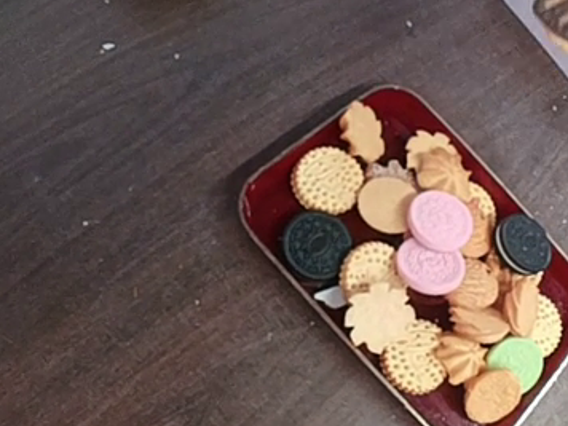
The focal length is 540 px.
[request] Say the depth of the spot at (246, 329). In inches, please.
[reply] 13.0 in, roughly.
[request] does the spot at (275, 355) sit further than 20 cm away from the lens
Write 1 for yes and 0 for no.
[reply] 1
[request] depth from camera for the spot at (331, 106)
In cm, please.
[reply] 39.6 cm, roughly.
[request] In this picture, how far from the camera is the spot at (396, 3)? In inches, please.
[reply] Around 17.5 in.
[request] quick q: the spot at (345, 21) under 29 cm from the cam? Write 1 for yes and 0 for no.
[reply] 0
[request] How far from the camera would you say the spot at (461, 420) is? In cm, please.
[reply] Roughly 32.3 cm from the viewpoint.
